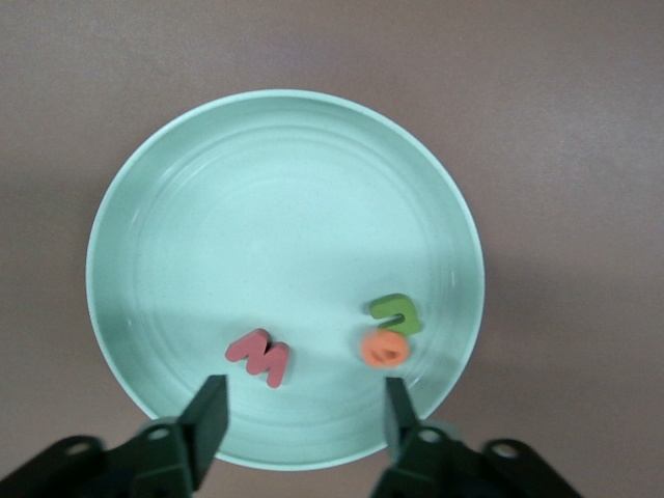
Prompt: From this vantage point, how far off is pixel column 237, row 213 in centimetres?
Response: 21.0 centimeters.

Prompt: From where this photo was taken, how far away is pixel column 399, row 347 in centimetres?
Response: 21.9 centimeters.

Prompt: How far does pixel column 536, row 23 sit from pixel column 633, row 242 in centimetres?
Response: 13.0 centimeters.

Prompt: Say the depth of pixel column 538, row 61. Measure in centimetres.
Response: 20.3 centimeters.

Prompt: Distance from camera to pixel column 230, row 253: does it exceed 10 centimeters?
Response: Yes.

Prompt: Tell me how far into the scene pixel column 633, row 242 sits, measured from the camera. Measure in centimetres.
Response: 22.4 centimeters.

